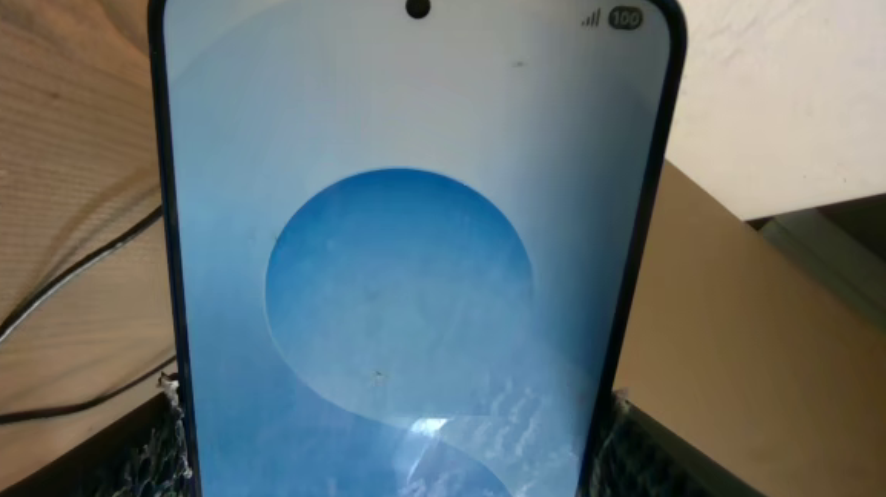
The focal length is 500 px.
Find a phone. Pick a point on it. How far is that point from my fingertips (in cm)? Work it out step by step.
Where the fingertips would meet: pixel (394, 422), depth ≈ 9.5 cm
Phone: pixel (413, 115), depth ≈ 6.9 cm
Forward = object depth − fingertip depth = 6.9 − 9.5 = -2.6 cm
Right of the fingertips ≈ 0.3 cm
Down from the fingertips ≈ -5.2 cm
Straight-line distance = √(forward² + right² + down²) = √((-2.6)² + 0.3² + (-5.2)²) = 5.8 cm
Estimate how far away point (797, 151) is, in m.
0.558
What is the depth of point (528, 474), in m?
0.085
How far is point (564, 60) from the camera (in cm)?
6.6
